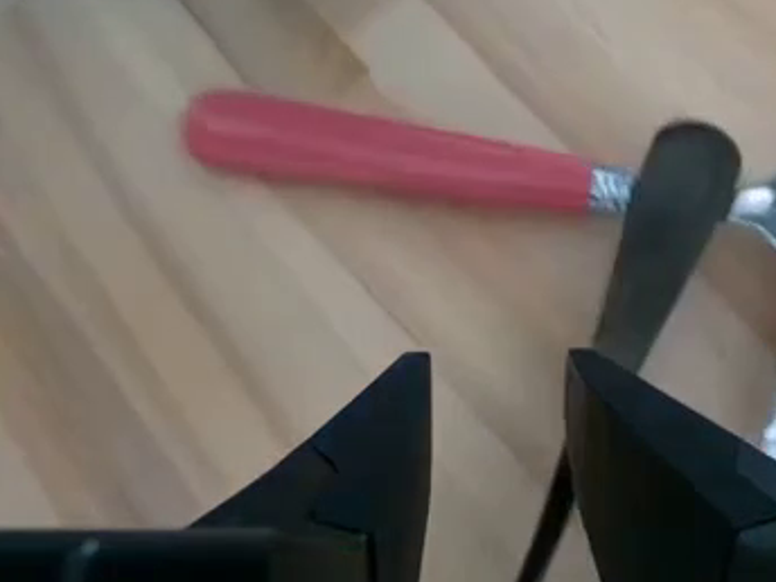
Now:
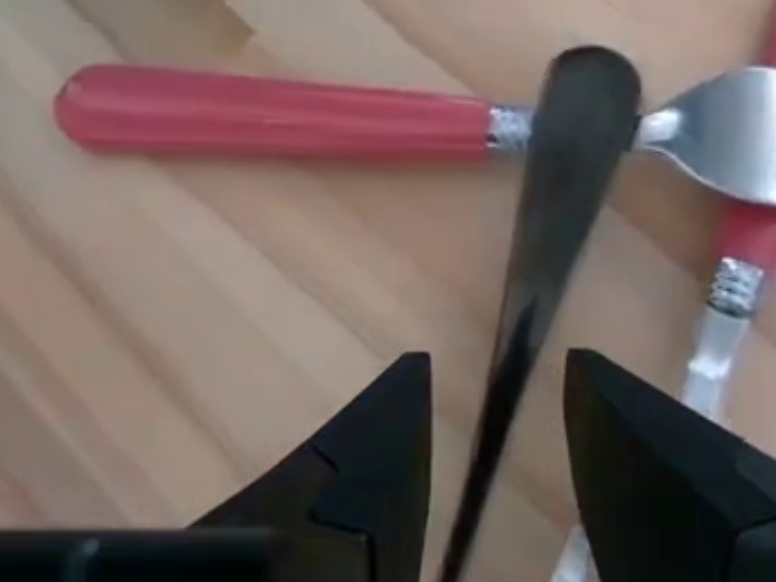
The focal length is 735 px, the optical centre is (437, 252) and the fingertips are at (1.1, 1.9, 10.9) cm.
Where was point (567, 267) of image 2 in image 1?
[656, 327]
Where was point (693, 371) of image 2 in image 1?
[768, 438]
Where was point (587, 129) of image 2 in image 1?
[684, 198]
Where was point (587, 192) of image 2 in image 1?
[680, 257]
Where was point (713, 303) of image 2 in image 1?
out of view
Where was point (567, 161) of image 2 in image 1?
[662, 225]
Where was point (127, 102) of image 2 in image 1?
[246, 127]
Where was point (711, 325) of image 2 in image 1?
out of view
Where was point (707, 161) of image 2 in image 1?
out of view
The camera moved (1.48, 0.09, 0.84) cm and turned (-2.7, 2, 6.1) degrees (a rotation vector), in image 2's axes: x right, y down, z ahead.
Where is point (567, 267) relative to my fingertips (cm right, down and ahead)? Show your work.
In image 1: (656, 327)
Lens distortion: small
Without the rotation = (656, 327) rotated by (2.7, -2, -6.1) degrees = (633, 270)
Disparity in x = 633 - 567 = 66 px
Pixels from centre = 633 - 437 = 196 px
Depth = (focal length * move right - pixels from centre * move ahead) / disparity = (735 * 1.48 - 196 * 0.84) / 66 = (1087.8 - 164.64) / 66 = 923.16 / 66 = 14.0 cm
Right of the camera = (x - centre x) * depth / focal length = (567 - 437) * 14.0 / 735 = 2.5 cm
Down from the camera = (y - centre y) * depth / focal length = (267 - 252) * 14.0 / 735 = 0.3 cm
From the fingertips = (right, down, depth) - fingertips = (2.5, 0.3, 14.0) - (1.1, 1.9, 10.9) = (1.4, -1.6, 3.1) cm
Between the fingers? no
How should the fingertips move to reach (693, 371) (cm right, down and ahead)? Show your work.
In image 1: (768, 438)
Lens distortion: small
Without the rotation = (768, 438) rotated by (2.7, -2, -6.1) degrees = (750, 365)
Disparity in x = 750 - 693 = 57 px
Pixels from centre = 750 - 437 = 313 px
Depth = (focal length * move right - pixels from centre * move ahead) / disparity = (735 * 1.48 - 313 * 0.84) / 57 = (1087.8 - 262.92) / 57 = 824.88 / 57 = 14.5 cm
Right of the camera = (x - centre x) * depth / focal length = (693 - 437) * 14.5 / 735 = 5.1 cm
Down from the camera = (y - centre y) * depth / focal length = (371 - 252) * 14.5 / 735 = 2.3 cm
From the fingertips = (right, down, depth) - fingertips = (5.1, 2.3, 14.5) - (1.1, 1.9, 10.9) = (4.0, 0.4, 3.6) cm
Between the fingers? no
